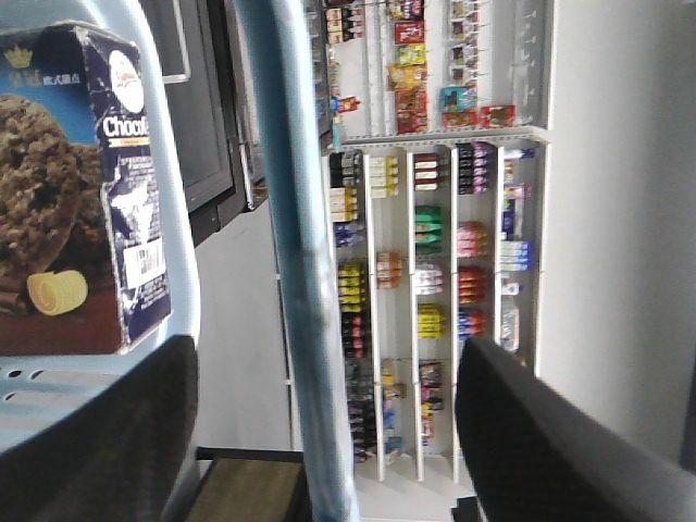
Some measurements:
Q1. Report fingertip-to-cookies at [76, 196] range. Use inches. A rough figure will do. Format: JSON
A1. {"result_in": 5}

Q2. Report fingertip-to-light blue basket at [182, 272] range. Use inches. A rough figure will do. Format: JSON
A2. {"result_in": 6}

